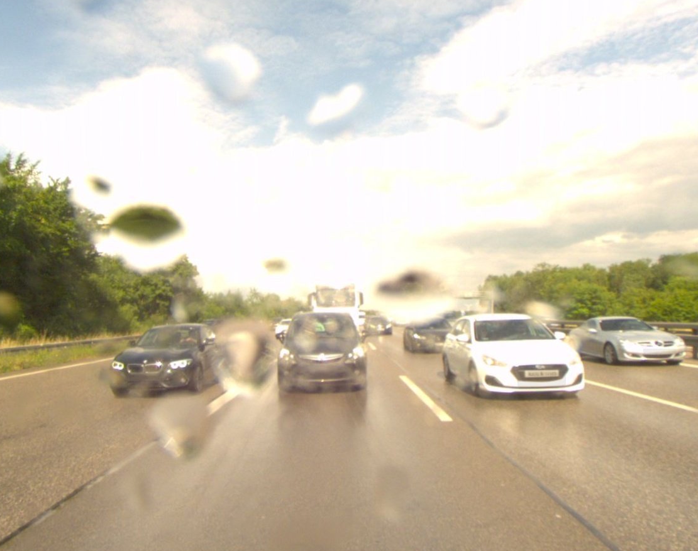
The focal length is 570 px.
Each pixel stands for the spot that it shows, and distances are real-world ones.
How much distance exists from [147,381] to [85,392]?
3187 millimetres

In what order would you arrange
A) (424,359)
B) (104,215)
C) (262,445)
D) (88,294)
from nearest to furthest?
(262,445) → (424,359) → (104,215) → (88,294)

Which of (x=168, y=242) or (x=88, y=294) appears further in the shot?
(x=168, y=242)

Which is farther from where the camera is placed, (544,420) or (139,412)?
(139,412)

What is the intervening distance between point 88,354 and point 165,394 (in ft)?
51.4

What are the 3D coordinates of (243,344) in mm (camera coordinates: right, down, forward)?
(-6419, 4084, 32821)

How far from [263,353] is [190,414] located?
15720 mm

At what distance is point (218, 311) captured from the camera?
213ft

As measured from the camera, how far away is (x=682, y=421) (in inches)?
323

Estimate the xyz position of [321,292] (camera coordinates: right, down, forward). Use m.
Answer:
(-1.81, 1.02, 31.77)

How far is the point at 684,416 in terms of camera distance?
28.8ft

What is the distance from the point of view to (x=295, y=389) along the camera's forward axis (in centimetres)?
1079

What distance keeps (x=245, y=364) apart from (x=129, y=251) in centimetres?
3500

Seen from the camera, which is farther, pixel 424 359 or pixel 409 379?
pixel 424 359

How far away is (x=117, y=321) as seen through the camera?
34.9 m

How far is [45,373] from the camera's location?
17.5m

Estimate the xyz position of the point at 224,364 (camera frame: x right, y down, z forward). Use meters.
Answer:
(-3.17, 2.21, 13.76)

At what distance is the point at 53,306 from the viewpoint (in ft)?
94.5

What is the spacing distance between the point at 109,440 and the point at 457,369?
22.7ft

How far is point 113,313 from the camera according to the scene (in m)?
34.8

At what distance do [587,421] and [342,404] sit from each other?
4085 millimetres

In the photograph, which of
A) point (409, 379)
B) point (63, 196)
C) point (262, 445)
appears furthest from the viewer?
point (63, 196)

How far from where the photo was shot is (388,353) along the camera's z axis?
74.8 feet
